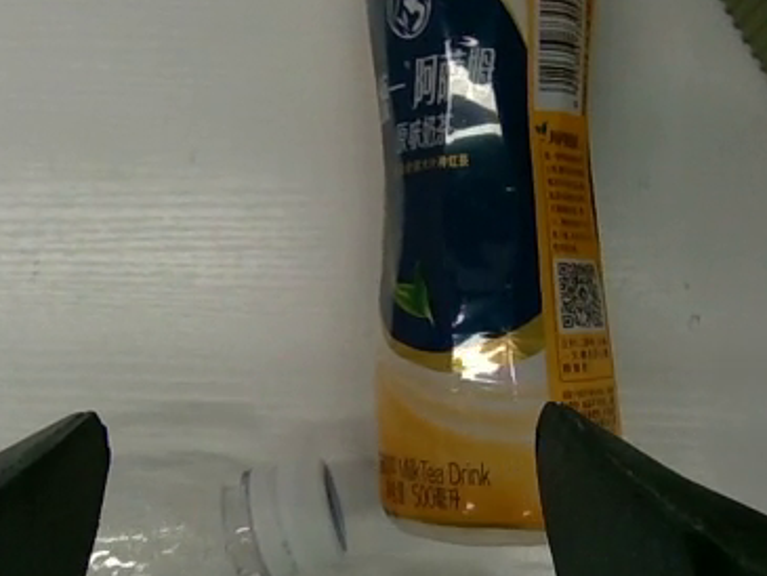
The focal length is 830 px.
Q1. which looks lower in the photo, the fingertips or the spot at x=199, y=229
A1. the fingertips

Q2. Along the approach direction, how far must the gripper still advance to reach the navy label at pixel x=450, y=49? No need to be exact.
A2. 10 cm

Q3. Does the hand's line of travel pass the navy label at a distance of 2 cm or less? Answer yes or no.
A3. no

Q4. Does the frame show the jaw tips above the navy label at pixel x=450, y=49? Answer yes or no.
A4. no

